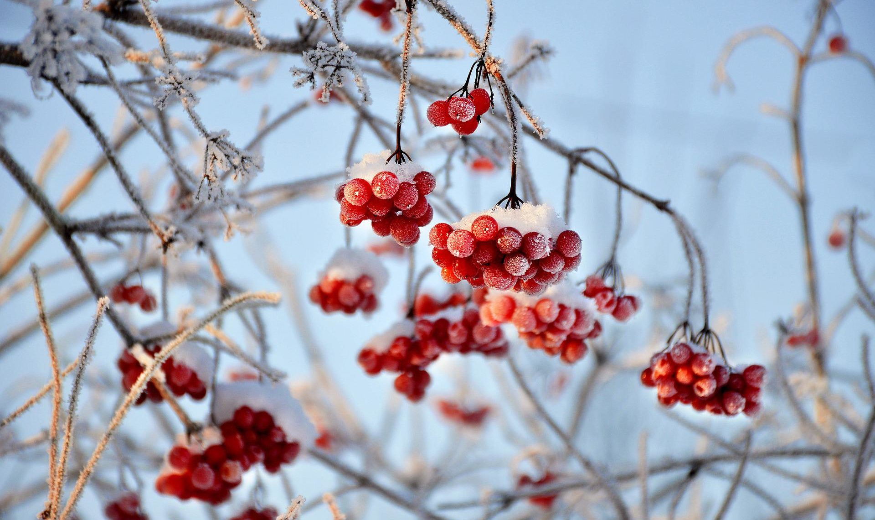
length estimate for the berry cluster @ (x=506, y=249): 4.9 cm
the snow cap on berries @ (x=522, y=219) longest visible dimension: 3.7 cm
